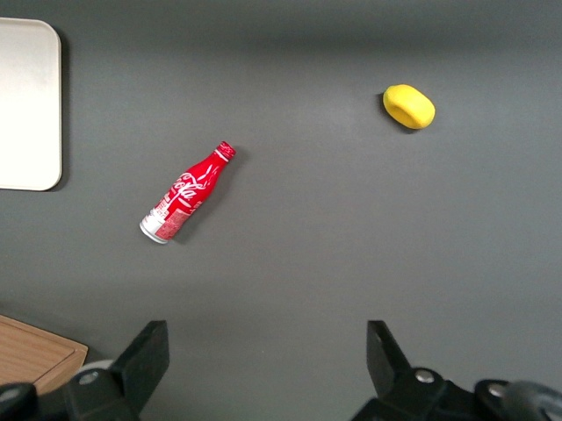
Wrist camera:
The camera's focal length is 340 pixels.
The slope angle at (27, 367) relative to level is 76°.
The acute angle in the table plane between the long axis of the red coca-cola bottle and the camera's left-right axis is 48°.
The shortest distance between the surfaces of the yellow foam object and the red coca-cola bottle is 239 millimetres.
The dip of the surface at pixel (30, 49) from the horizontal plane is 1°.
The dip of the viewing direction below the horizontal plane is 85°.
